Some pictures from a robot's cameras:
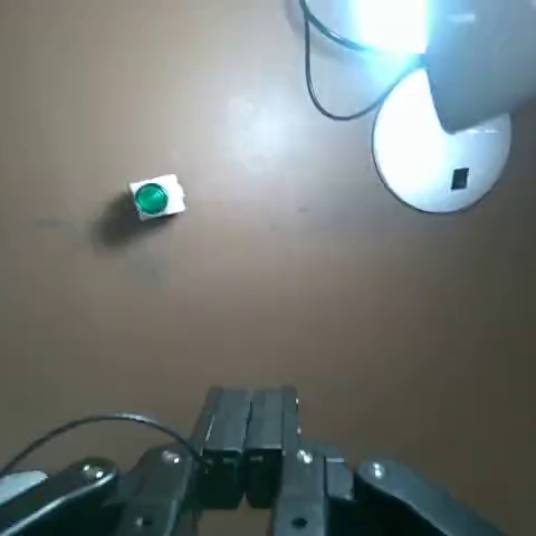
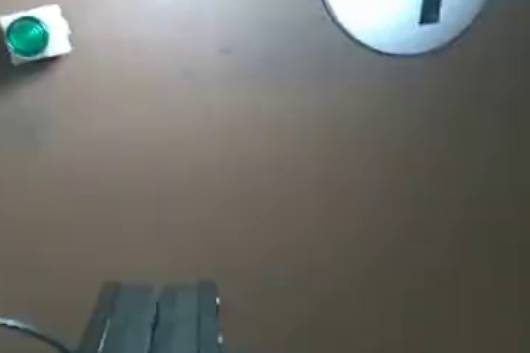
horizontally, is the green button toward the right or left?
left

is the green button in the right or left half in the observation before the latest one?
left

